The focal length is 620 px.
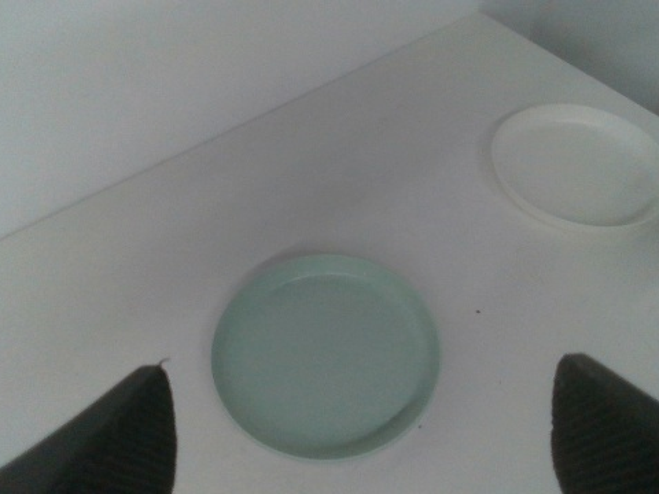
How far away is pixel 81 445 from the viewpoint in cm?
8.7

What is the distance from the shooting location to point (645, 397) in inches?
3.87

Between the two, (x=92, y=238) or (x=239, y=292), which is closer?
(x=239, y=292)

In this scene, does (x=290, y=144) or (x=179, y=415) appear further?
(x=290, y=144)

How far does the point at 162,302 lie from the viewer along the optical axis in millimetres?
579

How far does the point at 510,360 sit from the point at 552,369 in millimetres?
36

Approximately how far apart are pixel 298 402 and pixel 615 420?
42.8 cm

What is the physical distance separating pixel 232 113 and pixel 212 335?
0.29 m

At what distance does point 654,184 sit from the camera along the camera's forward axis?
65.5cm

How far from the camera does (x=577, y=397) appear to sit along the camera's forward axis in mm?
106

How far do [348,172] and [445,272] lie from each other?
0.18 metres

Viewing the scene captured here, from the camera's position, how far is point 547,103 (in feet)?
2.38

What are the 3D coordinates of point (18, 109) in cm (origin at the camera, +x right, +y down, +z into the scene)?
(-27.5, -12.2, 55.8)

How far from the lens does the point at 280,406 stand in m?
0.50

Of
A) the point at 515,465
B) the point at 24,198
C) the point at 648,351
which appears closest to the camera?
the point at 515,465

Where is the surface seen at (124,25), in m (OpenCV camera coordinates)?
(-0.188, -0.203, 0.576)

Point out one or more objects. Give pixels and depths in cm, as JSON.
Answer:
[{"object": "green bowl", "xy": [324, 353], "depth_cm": 53.6}, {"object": "white bowl", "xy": [580, 166], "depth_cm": 67.7}]

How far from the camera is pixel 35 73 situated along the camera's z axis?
54.9 cm
